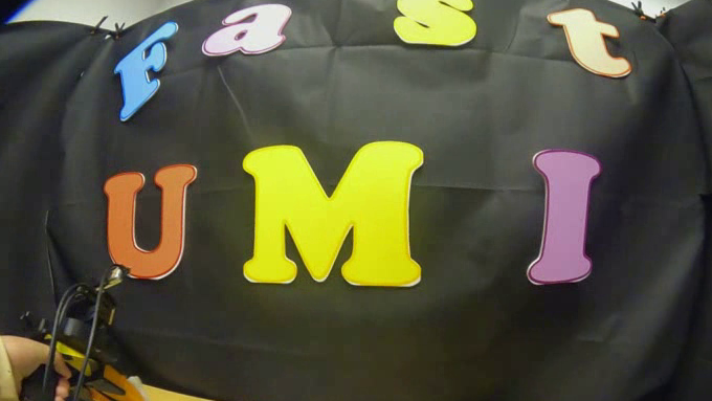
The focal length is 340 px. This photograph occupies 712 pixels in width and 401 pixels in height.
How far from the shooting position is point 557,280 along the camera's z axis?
2.057 ft

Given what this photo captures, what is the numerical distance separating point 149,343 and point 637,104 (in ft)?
5.03

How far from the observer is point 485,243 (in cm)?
65.9

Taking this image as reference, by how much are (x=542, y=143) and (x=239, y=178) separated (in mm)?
691

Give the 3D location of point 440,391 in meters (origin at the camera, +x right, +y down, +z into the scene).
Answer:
(0.191, 0.494, 0.638)

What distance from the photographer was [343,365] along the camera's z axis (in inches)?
26.34

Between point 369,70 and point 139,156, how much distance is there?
645 mm

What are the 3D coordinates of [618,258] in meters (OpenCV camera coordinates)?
(0.620, 0.116, 0.610)

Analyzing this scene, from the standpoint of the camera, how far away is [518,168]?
2.210ft

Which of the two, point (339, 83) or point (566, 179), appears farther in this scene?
point (339, 83)

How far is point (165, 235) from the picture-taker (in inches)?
29.46

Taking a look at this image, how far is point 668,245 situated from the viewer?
0.58m

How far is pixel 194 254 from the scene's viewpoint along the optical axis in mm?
732

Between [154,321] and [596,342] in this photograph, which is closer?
[596,342]

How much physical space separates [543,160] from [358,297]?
1.770 feet

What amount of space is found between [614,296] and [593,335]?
0.12 m

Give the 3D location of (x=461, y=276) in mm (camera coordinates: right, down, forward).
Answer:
(220, 177, 657)

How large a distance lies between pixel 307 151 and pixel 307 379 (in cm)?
59.7

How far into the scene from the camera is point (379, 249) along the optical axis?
689mm

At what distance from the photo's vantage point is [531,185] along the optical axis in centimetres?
66.3

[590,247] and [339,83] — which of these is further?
[339,83]
